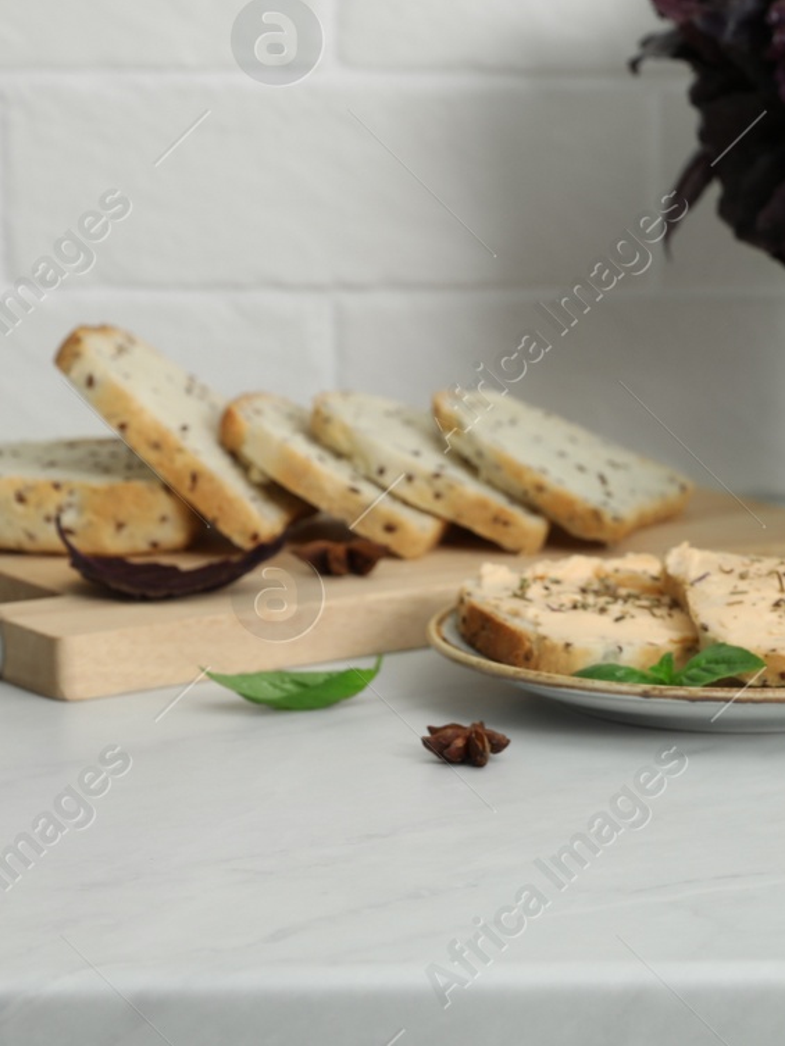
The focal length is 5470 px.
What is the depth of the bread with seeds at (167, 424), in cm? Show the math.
Edges: (79, 326), (283, 532)
Real size ≈ 10.1 cm
Apparent size = √((283 − 79)² + (532 − 326)²) = 290 px
Distance = focal length × real size / apparent size = 5470 × 10.1 / 290 = 190.5 cm
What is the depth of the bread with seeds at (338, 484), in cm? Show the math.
Edges: (227, 405), (438, 543)
Real size ≈ 8.9 cm
Apparent size = √((438 − 227)² + (543 − 405)²) = 252 px
Distance = focal length × real size / apparent size = 5470 × 8.9 / 252 = 193.2 cm
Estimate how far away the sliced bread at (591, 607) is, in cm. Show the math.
Edges: (458, 628), (685, 608)
Real size ≈ 7.4 cm
Apparent size = √((685 − 458)² + (628 − 608)²) = 228 px
Distance = focal length × real size / apparent size = 5470 × 7.4 / 228 = 177.5 cm
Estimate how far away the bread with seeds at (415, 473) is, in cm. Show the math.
Edges: (321, 393), (543, 545)
Real size ≈ 9.6 cm
Apparent size = √((543 − 321)² + (545 − 393)²) = 269 px
Distance = focal length × real size / apparent size = 5470 × 9.6 / 269 = 195.2 cm
